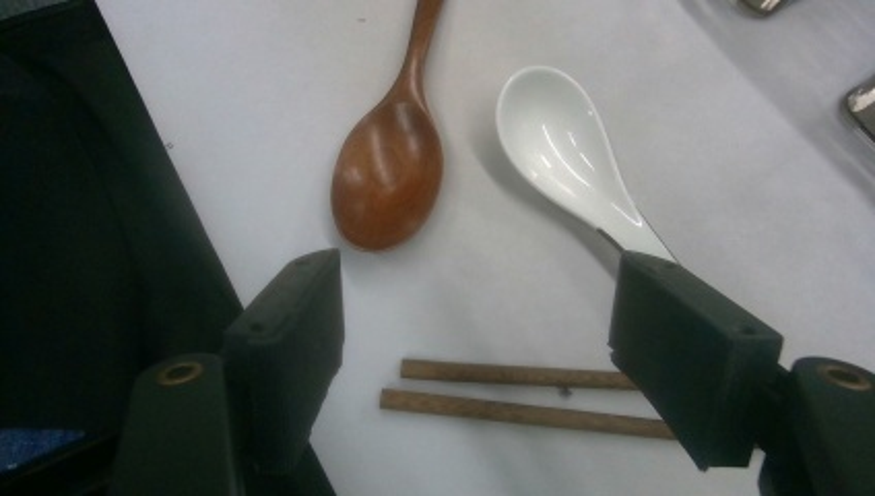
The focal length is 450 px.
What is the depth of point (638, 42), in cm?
20.6
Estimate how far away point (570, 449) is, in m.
0.160
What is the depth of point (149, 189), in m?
0.210
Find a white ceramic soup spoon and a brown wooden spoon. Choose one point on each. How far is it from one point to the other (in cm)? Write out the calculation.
White ceramic soup spoon: at (572, 156), depth ≈ 17.6 cm
Brown wooden spoon: at (389, 172), depth ≈ 16.5 cm
Offset across the image ≈ 7.1 cm
Depth offset = 17.6 − 16.5 = 1.1 cm
Straight-line distance = √(offset across the image² + depth offset²) = √(7.1² + 1.1²) = 7.2 cm
